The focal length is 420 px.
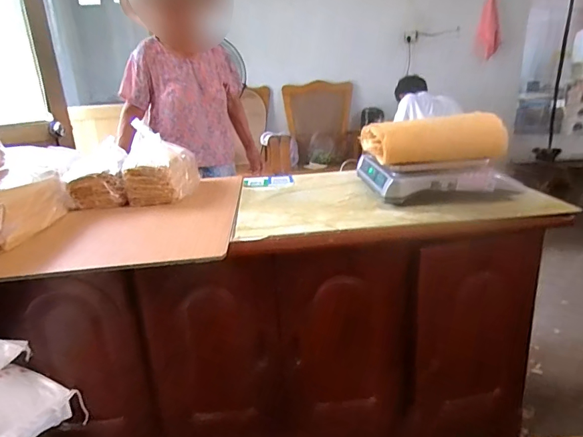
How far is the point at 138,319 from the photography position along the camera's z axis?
0.99 m

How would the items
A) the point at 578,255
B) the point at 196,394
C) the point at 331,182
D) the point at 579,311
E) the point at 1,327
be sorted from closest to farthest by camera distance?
1. the point at 1,327
2. the point at 196,394
3. the point at 331,182
4. the point at 579,311
5. the point at 578,255

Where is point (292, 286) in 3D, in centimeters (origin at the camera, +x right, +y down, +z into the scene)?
(0.2, 15.9, 97.5)

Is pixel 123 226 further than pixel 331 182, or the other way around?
pixel 331 182

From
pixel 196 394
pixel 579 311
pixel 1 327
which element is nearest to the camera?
pixel 1 327

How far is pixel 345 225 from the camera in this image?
3.060 feet

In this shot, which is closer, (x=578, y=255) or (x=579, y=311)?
(x=579, y=311)

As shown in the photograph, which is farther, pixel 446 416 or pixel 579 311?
pixel 579 311

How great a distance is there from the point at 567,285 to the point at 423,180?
146.8 centimetres

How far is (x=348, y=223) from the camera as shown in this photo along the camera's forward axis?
3.091 ft

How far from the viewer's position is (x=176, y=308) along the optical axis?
3.148ft

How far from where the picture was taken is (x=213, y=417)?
1072mm

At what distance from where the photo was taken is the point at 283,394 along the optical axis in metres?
1.07

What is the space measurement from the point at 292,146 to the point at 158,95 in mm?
1452

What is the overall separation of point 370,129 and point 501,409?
81.5cm

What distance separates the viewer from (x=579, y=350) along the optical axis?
1521 mm

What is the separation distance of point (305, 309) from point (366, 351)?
0.651 ft

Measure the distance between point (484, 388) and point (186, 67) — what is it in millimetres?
1429

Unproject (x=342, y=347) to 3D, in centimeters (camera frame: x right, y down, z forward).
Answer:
(12.9, 32.4, 104.9)

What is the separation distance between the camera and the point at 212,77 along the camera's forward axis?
163.7cm

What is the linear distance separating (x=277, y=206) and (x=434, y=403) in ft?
2.11

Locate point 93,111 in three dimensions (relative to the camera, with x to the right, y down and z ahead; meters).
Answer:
(-1.254, -0.674, 2.634)

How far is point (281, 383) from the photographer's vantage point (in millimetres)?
1057
